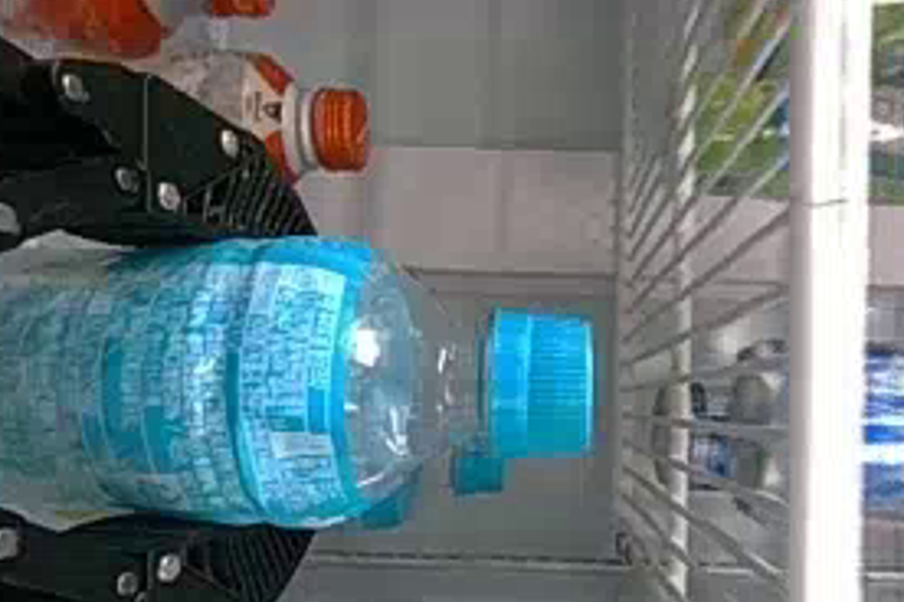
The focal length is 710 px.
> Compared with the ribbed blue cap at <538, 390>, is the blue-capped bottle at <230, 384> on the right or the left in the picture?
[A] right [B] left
B
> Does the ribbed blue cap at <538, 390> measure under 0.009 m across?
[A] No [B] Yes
A
